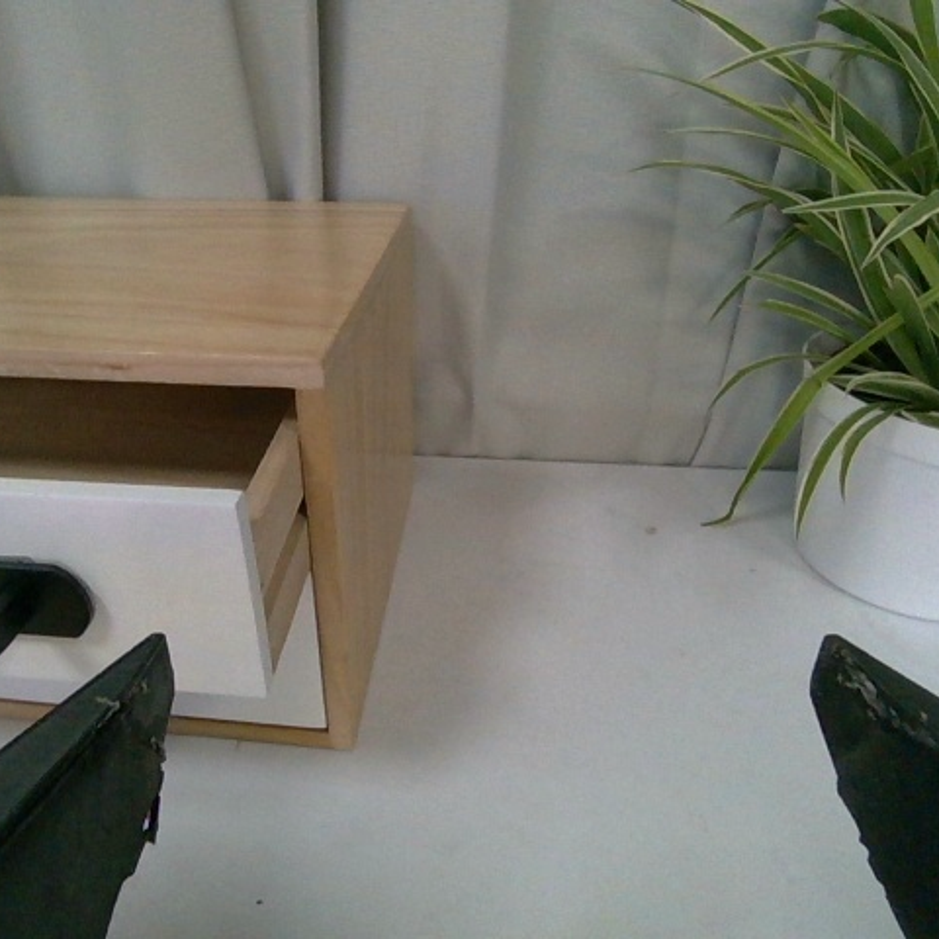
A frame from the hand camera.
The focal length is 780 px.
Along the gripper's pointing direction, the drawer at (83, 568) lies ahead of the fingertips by 0.12 m.
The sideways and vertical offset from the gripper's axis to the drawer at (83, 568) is 0.11 m left and 0.07 m down.
